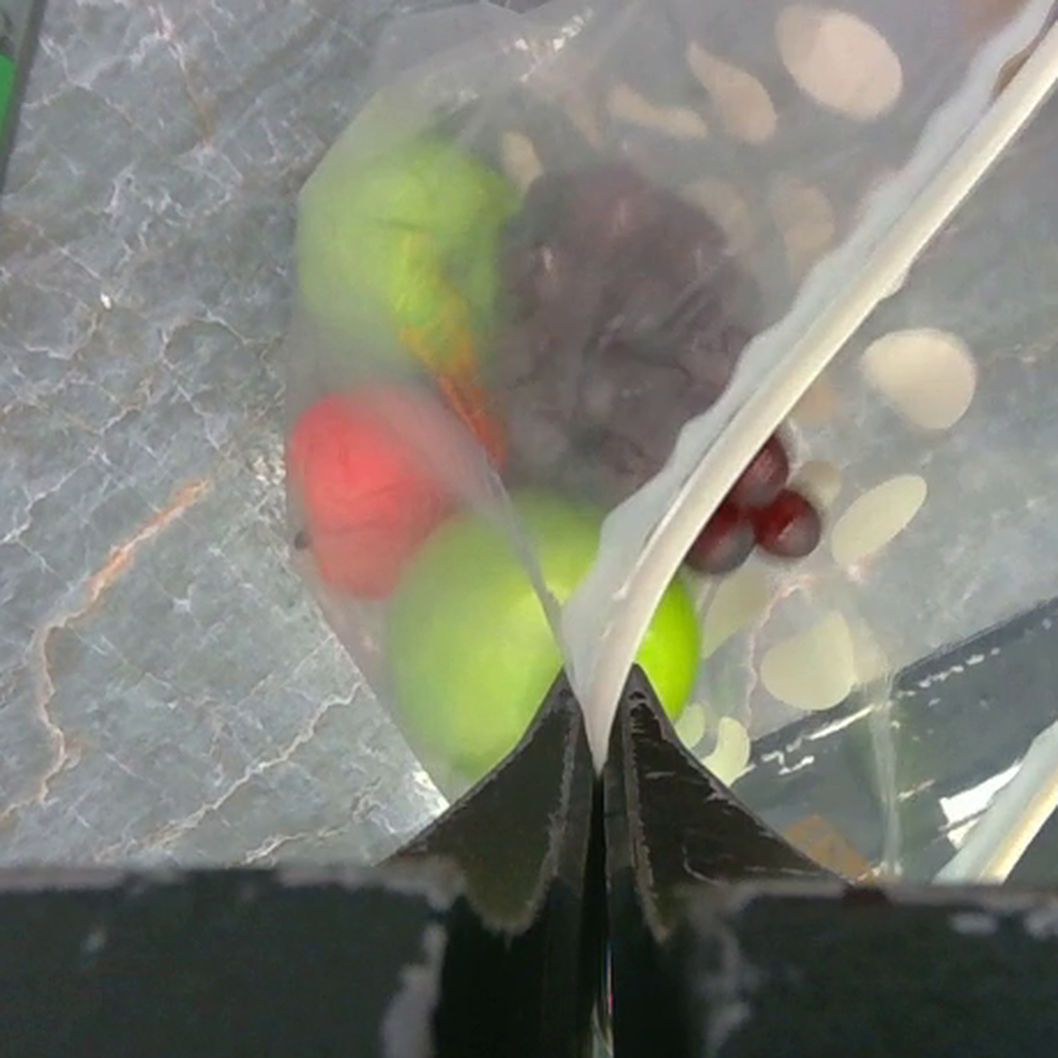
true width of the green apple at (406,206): 2.6 inches
